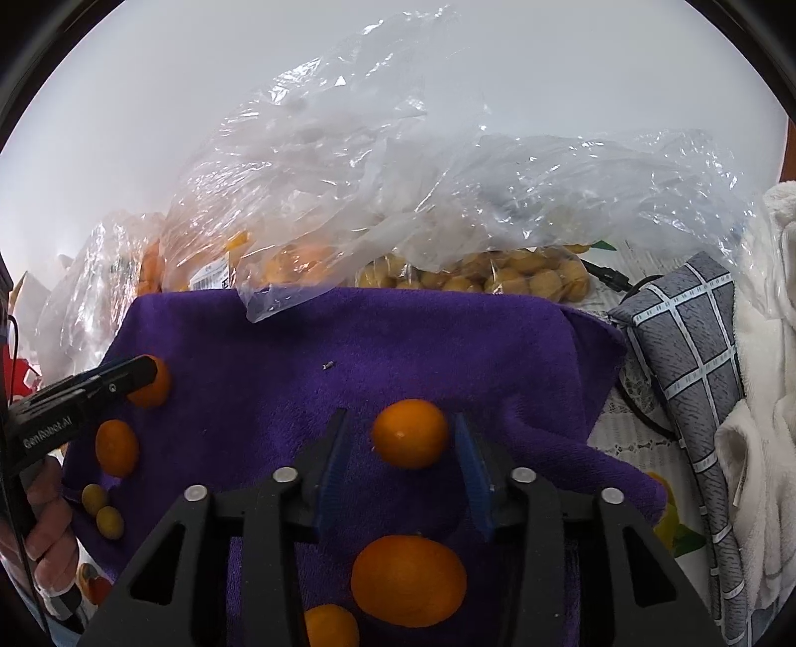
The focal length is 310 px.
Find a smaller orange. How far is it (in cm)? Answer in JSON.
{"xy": [409, 433], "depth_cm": 11.4}
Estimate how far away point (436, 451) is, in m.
0.12
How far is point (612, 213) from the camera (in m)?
0.11
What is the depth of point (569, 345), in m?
0.13
